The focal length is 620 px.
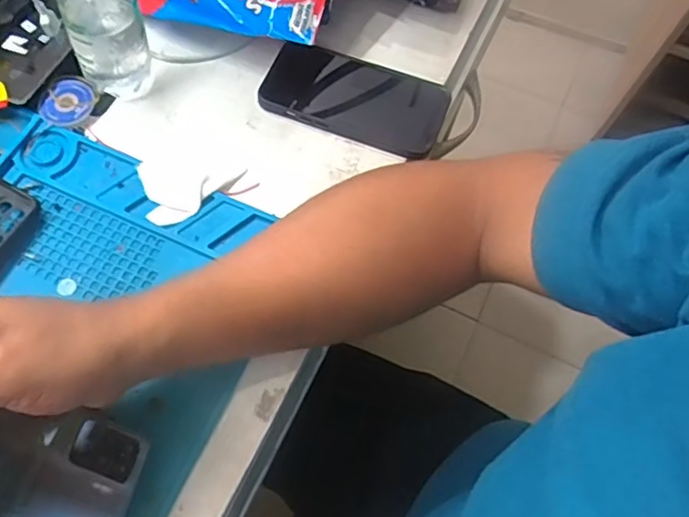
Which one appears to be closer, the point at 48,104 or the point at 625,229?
the point at 625,229

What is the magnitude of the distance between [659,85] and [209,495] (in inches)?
43.77

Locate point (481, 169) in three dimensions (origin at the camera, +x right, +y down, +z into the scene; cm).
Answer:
(8.7, -5.9, 41.3)

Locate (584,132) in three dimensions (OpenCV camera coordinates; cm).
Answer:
(54.7, -29.8, 150.2)

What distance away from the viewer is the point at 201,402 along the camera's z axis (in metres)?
0.400

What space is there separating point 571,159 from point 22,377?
1.029 feet

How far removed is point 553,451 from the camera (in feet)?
1.140

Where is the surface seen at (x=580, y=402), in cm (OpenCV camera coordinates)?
(11.7, 7.2, 33.8)

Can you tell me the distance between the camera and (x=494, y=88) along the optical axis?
4.923 feet

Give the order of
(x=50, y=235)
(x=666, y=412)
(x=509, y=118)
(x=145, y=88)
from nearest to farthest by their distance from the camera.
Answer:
(x=666, y=412) < (x=50, y=235) < (x=145, y=88) < (x=509, y=118)

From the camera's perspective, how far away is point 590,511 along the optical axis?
0.308m

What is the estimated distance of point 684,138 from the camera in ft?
1.076

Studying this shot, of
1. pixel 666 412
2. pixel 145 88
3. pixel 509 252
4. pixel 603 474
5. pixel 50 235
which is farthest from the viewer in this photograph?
pixel 145 88

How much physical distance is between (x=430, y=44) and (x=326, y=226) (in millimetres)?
266

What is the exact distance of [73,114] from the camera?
18.85 inches

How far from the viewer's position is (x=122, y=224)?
446 millimetres

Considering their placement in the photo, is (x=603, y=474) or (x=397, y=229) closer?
(x=603, y=474)

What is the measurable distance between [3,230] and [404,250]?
0.291 meters

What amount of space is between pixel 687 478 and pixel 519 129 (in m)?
1.300

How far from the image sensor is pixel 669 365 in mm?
283

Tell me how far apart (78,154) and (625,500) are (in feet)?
1.376

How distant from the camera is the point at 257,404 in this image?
1.323 feet
